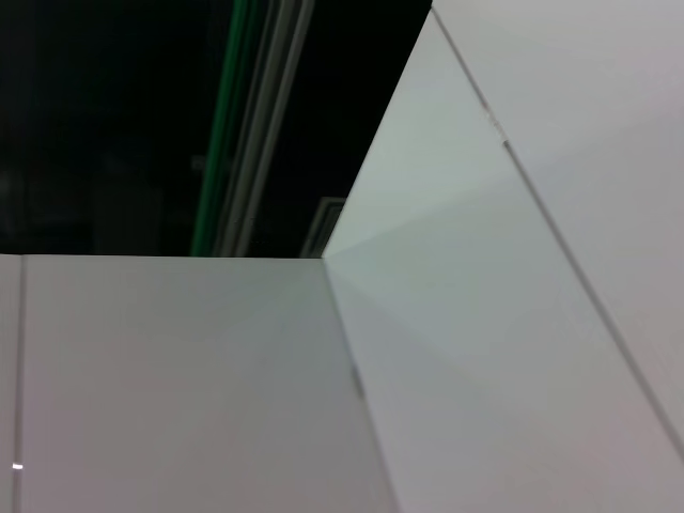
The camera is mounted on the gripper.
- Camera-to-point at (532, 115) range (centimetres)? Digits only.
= 49.9
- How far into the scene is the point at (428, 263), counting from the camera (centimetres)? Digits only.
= 64.6
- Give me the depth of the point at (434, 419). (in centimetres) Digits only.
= 62.9
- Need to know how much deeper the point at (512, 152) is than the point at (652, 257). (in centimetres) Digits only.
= 12.8
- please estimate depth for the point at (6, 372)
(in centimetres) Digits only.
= 62.5
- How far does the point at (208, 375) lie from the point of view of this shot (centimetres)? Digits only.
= 69.7
